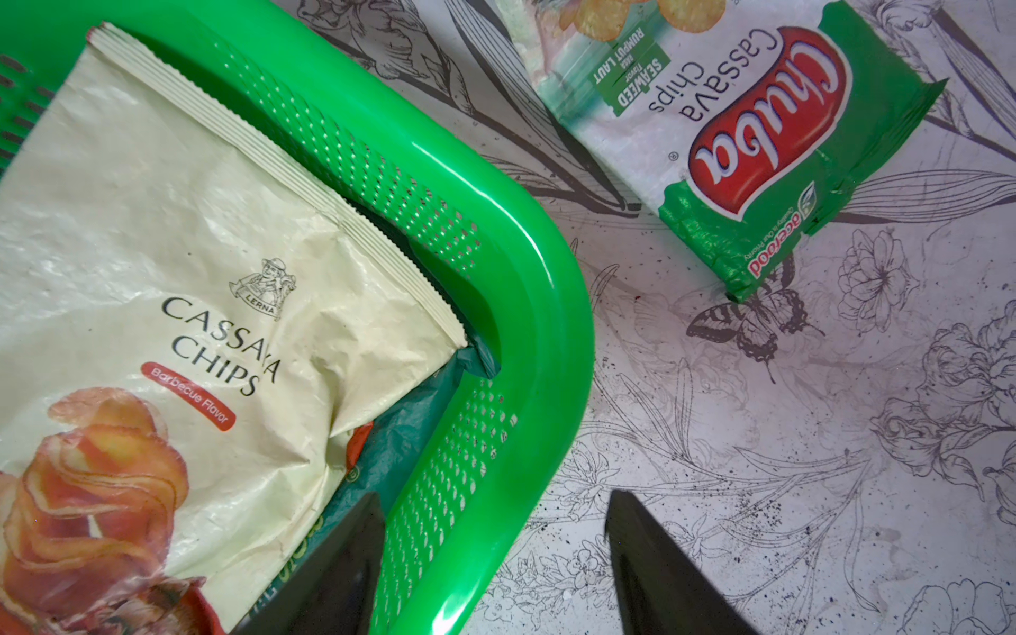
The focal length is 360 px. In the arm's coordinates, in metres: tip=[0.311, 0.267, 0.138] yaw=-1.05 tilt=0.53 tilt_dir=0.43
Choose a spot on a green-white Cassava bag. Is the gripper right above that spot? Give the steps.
Green-white Cassava bag: at (758, 143)
Going straight down, the gripper lands at: (496, 462)
Offset right in the image: about 0.157 m
Offset up in the image: about 0.152 m
Image right, in the arm's axes = (cos(yaw), sin(yaw)) = (cos(-1.05), sin(-1.05)) = (0.498, -0.867)
Image up, in the arm's axes = (-sin(yaw), cos(yaw)) = (0.867, 0.498)
Move = offset right * image right + offset up * image up = 0.157 * (0.498, -0.867) + 0.152 * (0.867, 0.498) = (0.210, -0.060) m
Goal = tip + move = (0.311, 0.267) + (0.210, -0.060) = (0.521, 0.207) m
Distance to move = sqrt(0.210^2 + (-0.060)^2) = 0.218 m
Lined up (within 0.02 m)? 0.218 >= 0.02, so no
